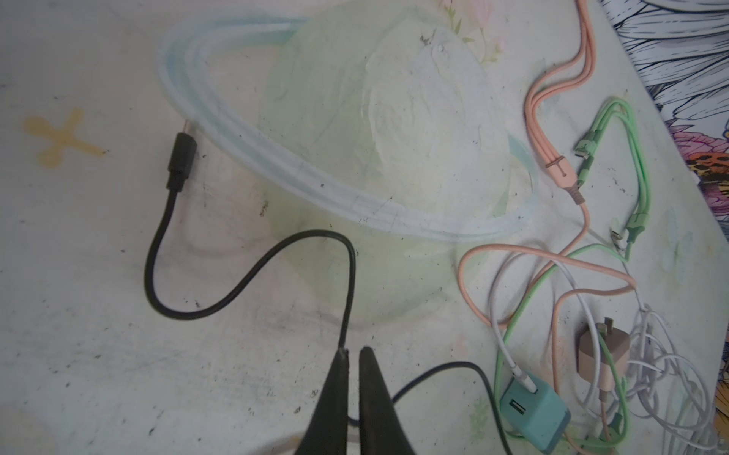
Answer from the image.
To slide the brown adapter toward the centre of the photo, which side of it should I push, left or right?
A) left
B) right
B) right
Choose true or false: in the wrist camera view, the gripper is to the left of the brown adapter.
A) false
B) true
B) true
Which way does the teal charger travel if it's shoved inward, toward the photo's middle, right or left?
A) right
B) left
B) left
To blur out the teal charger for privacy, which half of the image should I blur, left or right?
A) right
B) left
A) right
